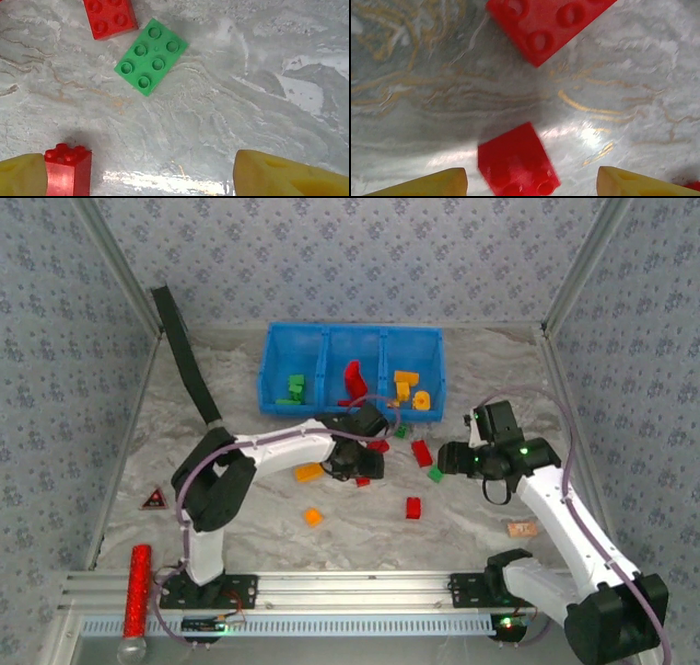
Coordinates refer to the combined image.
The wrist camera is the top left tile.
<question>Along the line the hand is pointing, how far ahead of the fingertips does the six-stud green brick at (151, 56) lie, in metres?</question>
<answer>about 0.115 metres</answer>
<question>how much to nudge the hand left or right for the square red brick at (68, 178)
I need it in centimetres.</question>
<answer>5.1 centimetres to the left</answer>
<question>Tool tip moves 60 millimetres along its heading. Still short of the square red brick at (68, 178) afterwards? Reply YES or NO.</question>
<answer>YES</answer>
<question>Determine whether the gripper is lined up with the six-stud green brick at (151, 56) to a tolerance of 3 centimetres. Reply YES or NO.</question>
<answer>YES</answer>
